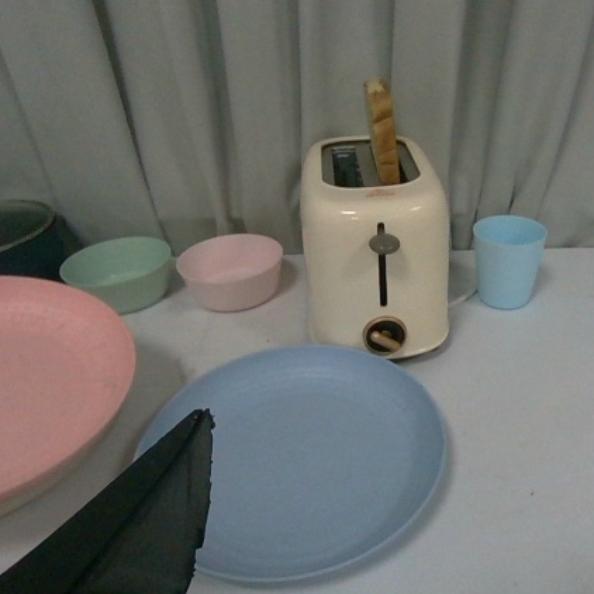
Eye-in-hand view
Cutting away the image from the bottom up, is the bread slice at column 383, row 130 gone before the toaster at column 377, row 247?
no
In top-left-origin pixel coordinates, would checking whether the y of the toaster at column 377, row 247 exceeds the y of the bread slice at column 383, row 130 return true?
yes
